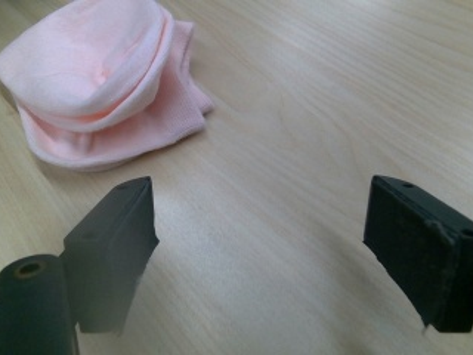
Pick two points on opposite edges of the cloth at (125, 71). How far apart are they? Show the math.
Physical size: about 8.8 cm
Endpoints: (22, 122), (189, 40)
Size in pixels = sqrt((189 - 22)^2 + (122 - 40)^2) = 186 px
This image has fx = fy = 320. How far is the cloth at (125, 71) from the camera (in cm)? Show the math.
Depth = focal length * physical size / size in pixels = 320 * 8.8 / 186 = 15.1 cm
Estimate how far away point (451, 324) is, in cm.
6.9
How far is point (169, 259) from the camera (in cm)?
11.5
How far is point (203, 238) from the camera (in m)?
0.119
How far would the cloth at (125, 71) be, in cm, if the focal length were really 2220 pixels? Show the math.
Depth = focal length * physical size / size in pixels = 2220 * 8.8 / 186 = 105.0 cm
